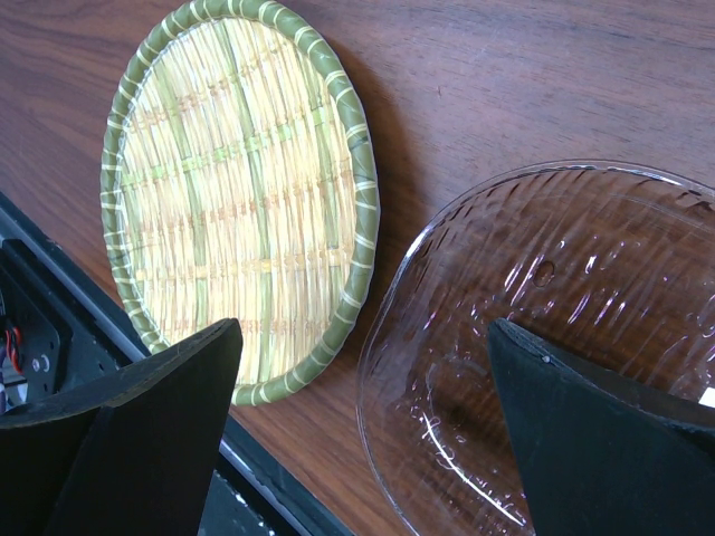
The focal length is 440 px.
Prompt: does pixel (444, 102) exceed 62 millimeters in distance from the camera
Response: Yes

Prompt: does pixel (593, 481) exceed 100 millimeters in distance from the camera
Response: No

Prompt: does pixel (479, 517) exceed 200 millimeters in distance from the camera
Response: No

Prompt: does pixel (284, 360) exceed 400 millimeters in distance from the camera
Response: No

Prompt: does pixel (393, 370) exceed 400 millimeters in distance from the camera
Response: No

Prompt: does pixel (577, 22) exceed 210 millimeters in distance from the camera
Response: No

